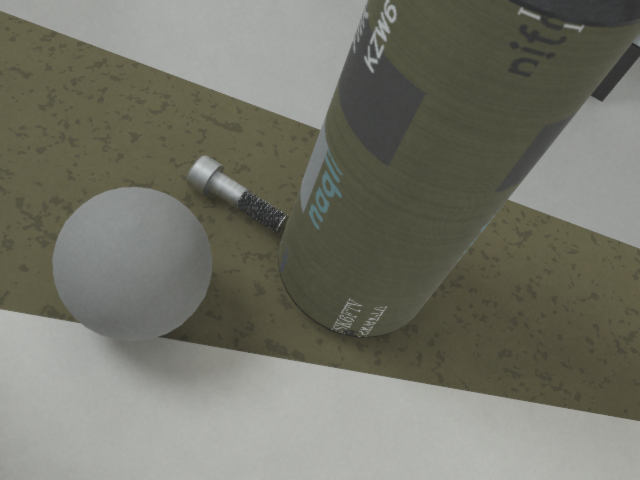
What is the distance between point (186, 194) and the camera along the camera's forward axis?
0.23m

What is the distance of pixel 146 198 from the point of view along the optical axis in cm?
17.5

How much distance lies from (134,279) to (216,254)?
58mm

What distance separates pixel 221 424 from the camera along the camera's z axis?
7.41 inches

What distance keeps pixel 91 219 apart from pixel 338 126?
0.07m

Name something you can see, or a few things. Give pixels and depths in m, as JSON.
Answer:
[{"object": "ball", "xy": [132, 264], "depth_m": 0.165}]

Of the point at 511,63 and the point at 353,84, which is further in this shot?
the point at 353,84

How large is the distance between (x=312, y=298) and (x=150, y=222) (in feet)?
0.19

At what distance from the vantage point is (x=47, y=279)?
202 millimetres

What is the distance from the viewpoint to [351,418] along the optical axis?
0.20m

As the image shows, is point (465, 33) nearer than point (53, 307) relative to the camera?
Yes

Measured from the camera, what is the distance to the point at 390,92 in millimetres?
138

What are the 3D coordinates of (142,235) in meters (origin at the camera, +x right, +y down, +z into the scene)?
(-0.045, -0.001, 0.167)

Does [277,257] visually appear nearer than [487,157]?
No

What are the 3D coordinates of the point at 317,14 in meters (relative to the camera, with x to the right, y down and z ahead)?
(-0.005, -0.465, 1.365)

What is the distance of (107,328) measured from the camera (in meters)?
0.17

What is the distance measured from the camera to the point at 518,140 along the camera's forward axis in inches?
5.39
